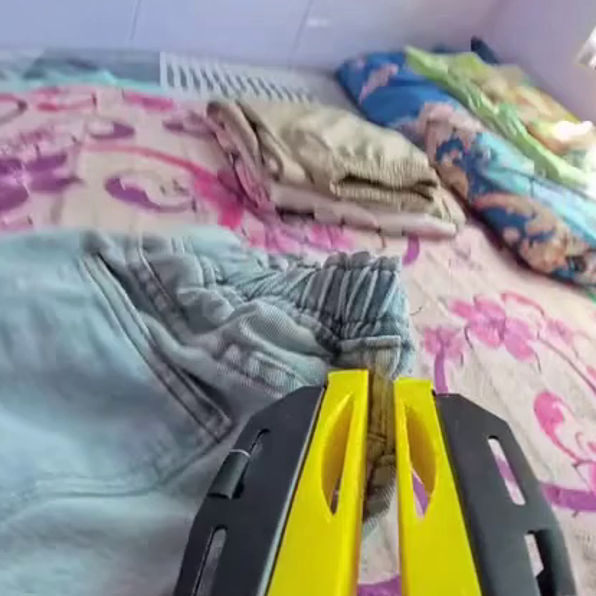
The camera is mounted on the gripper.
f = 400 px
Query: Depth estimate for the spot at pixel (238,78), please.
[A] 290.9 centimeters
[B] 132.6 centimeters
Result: B
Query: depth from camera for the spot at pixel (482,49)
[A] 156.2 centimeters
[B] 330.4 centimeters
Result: A
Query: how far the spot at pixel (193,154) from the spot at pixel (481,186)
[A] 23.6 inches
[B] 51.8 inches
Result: A
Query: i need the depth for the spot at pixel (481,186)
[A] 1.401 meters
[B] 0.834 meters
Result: B
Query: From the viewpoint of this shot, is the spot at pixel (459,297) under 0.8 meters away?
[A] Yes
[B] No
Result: A
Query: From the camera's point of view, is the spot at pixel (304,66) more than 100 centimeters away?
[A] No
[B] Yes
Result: B
